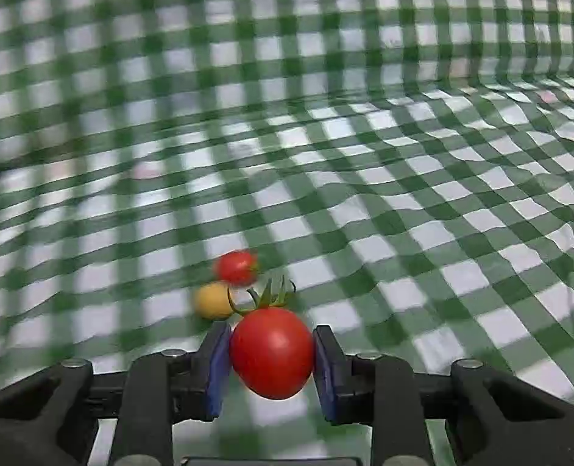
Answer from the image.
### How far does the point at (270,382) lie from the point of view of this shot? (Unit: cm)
12.8 cm

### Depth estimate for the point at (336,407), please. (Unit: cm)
9.6 cm

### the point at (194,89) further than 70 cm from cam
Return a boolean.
false

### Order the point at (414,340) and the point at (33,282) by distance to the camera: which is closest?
the point at (414,340)

